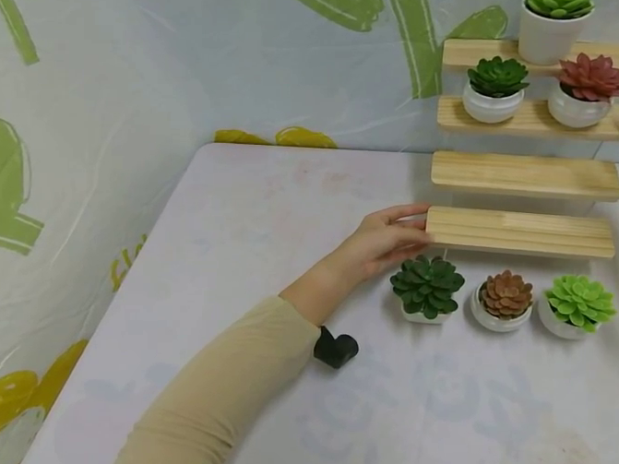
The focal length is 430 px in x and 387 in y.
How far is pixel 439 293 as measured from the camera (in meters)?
0.413

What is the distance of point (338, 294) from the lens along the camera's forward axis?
0.413 m

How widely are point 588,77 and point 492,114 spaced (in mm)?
94

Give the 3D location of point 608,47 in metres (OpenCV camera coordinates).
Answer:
(0.320, -0.217, 0.408)

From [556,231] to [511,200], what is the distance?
6.0 cm

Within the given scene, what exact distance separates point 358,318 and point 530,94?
343mm

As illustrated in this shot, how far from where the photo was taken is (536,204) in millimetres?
447

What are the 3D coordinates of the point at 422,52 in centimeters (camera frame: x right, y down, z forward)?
(13.3, -23.4, 48.4)

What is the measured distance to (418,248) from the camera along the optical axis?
0.480 metres

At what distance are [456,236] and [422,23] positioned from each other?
262 mm

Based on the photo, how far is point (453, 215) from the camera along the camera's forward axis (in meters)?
0.474

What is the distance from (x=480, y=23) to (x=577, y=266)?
0.325 m

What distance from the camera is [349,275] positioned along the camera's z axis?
1.378 feet

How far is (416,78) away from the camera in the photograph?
51.8 cm

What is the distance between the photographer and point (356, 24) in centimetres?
46.5

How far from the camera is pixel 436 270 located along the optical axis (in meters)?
0.415

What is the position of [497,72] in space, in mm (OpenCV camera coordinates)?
(184, -172, 392)

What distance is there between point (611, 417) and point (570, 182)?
0.250 metres
